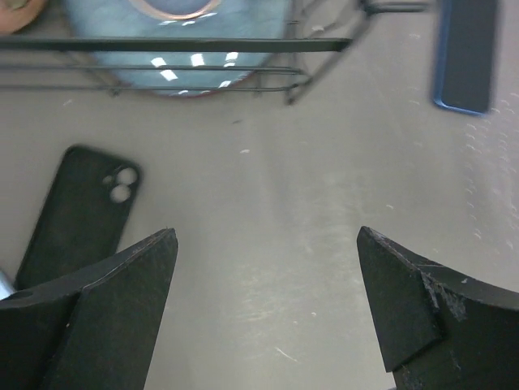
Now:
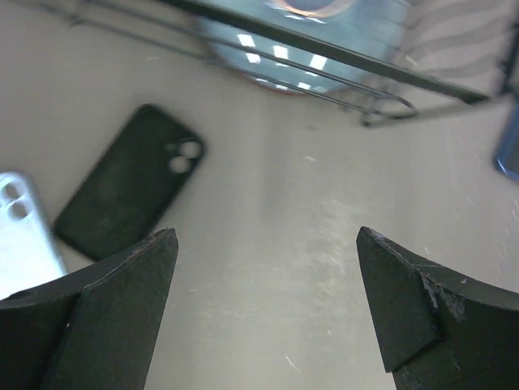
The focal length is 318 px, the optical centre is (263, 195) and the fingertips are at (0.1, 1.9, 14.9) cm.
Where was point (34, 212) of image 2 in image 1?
out of view
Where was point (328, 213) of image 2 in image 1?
[280, 199]
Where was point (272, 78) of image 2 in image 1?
[180, 86]
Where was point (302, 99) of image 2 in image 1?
[220, 97]
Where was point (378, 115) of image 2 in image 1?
[296, 88]
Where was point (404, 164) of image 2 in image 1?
[339, 128]
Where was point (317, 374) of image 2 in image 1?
[313, 358]
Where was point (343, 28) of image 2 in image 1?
[230, 19]
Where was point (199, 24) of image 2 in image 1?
[95, 59]
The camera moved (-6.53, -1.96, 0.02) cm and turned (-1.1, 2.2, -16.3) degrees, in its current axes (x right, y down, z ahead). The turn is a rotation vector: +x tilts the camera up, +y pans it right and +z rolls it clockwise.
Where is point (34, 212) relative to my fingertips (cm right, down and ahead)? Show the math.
In image 1: out of view, so can't triangulate
Depth by eye ~ 28.2 cm
Right of the camera ~ -20.6 cm
Down from the camera ~ 1.5 cm
From the fingertips = (right, down, depth) - fingertips = (-20.6, 1.5, 28.2) - (0.1, 1.9, 14.9) = (-20.7, -0.4, 13.3) cm
Between the fingers? no
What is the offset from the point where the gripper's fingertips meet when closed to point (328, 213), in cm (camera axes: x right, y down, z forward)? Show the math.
In image 1: (280, 199)
Lens distortion: small
With the camera's turn undone = (280, 199) rotated by (1.1, -2.2, 16.3) degrees = (267, 196)
Shift in x = 267 - 328 = -61 px
Pixels from centre = 267 - 263 = 4 px
Depth = (focal length * move right - pixels from centre * move ahead) / shift = (318 * (-6.53) - 4 * 0.02) / (-61) = (-2076.54 - 0.08) / (-61) = -2076.62 / (-61) = 34.0 cm
Right of the camera = (x - centre x) * depth / focal length = (328 - 263) * 34.0 / 318 = 6.9 cm
Down from the camera = (y - centre y) * depth / focal length = (213 - 195) * 34.0 / 318 = 1.9 cm
From the fingertips = (right, down, depth) - fingertips = (6.9, 1.9, 34.0) - (0.1, 1.9, 14.9) = (6.8, 0.0, 19.1) cm
Between the fingers? no
